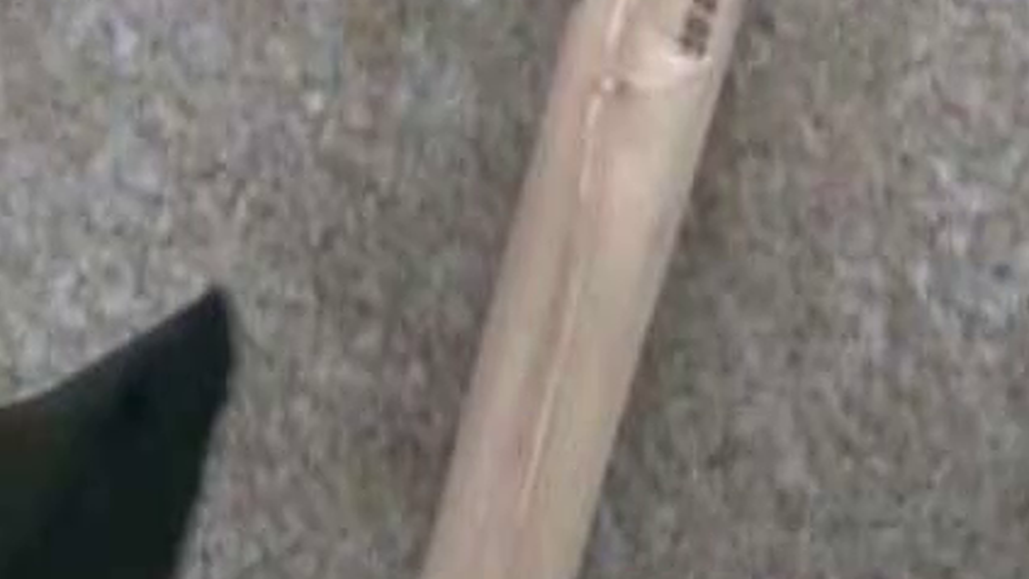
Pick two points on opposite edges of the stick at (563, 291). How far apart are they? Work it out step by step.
Real size ≈ 1.5 cm
Endpoints: (499, 273), (649, 316)
Size in the image = √((649 − 499)² + (316 − 273)²) = 156 px
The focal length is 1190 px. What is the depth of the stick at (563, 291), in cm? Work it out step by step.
Depth = focal length × real size / size in the image = 1190 × 1.5 / 156 = 11.4 cm
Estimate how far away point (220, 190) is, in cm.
12.9
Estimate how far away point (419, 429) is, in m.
0.126
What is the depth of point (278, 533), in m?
0.128
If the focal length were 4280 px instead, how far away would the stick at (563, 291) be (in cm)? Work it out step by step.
Depth = focal length × real size / size in the image = 4280 × 1.5 / 156 = 41.2 cm
